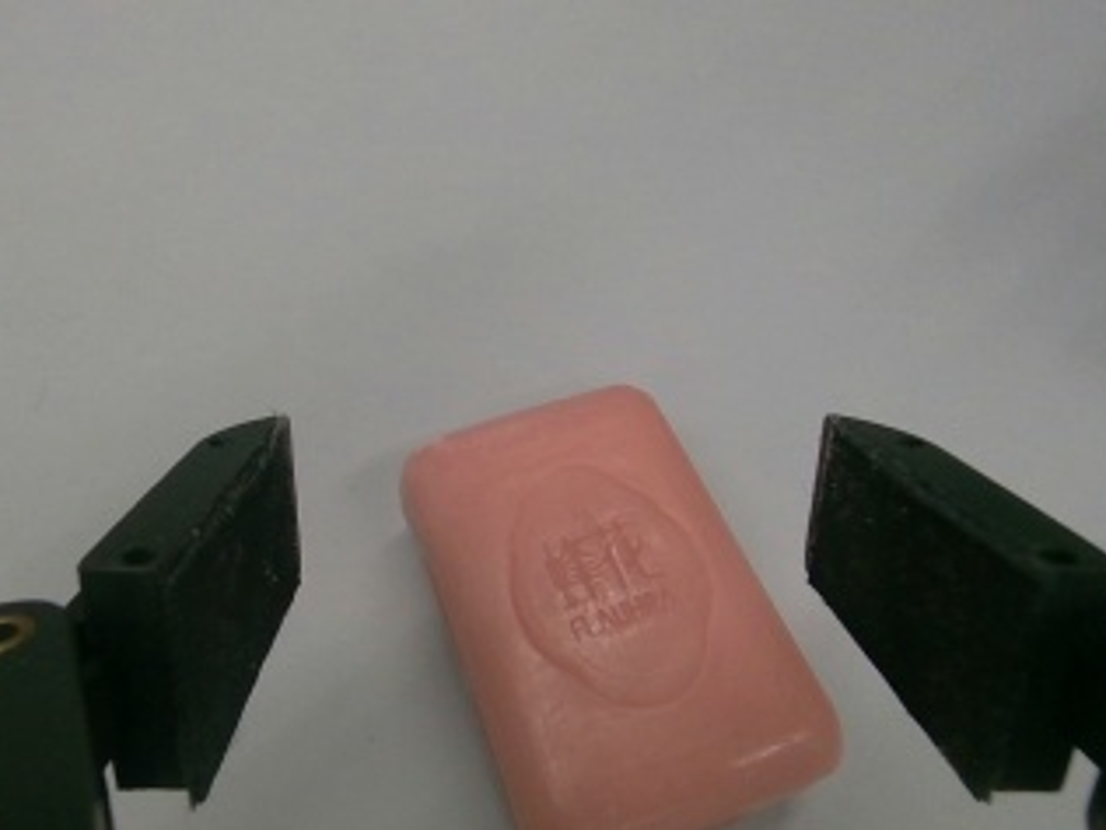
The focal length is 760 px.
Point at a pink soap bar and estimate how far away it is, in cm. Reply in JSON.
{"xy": [659, 726], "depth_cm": 11.5}
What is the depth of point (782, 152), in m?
0.229
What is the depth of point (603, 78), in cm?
24.9
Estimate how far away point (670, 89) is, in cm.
24.7
